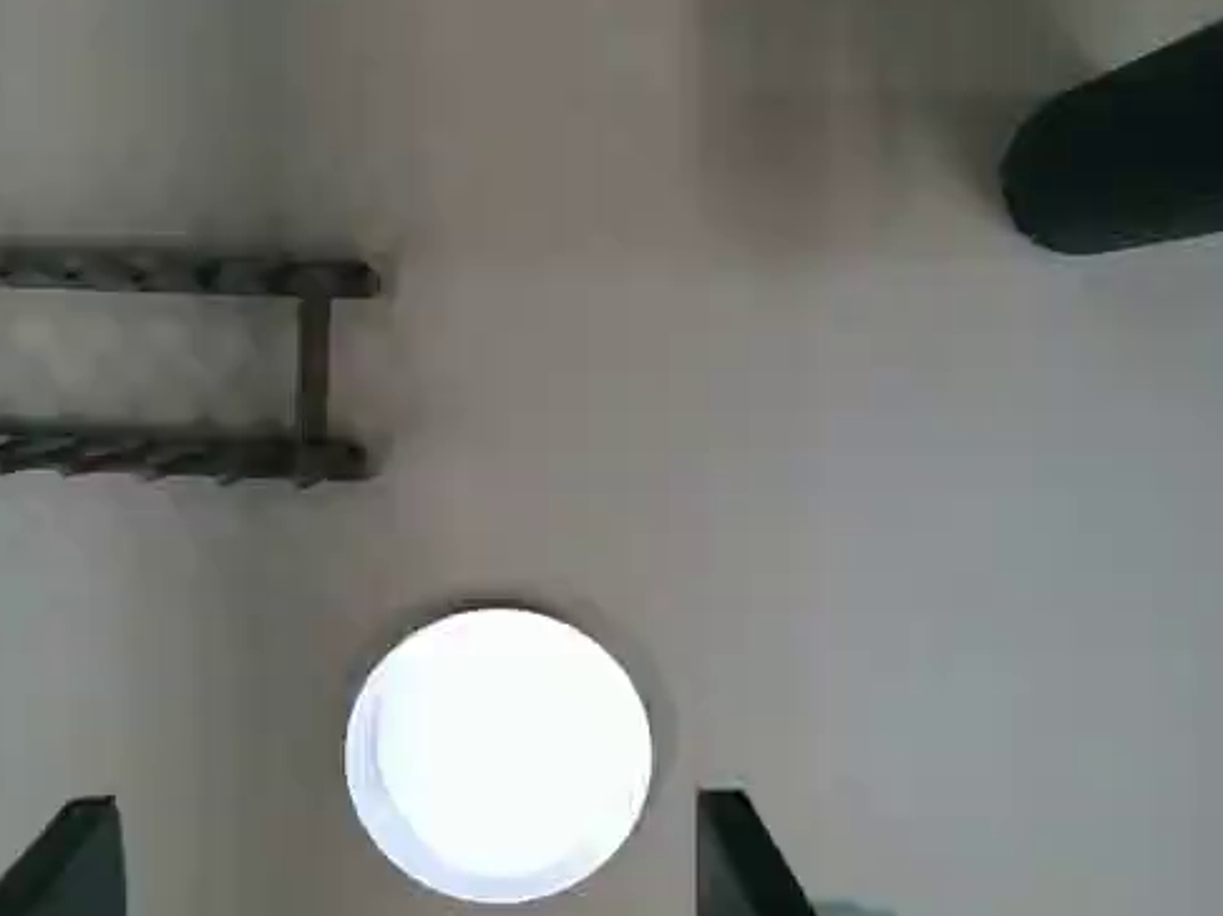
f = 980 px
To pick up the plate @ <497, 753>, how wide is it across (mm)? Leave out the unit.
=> 185
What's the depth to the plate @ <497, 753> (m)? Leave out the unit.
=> 0.60
